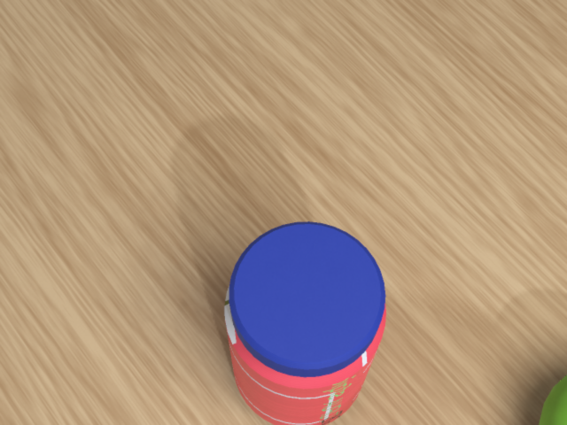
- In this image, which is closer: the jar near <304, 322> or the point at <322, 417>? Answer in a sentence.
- The nearer one is the jar near <304, 322>.
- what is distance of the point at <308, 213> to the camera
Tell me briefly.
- 42.6 centimeters from the camera.
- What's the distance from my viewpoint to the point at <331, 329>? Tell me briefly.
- Approximately 29.1 centimeters.
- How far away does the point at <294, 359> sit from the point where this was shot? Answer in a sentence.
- It's roughly 28.6 centimeters from the lens.
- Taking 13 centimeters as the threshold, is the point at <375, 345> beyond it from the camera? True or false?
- True.
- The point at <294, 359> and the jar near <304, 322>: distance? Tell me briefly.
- ~1.4 centimeters
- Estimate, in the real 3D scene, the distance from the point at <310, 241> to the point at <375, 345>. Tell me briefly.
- Looks like 4.7 centimeters.
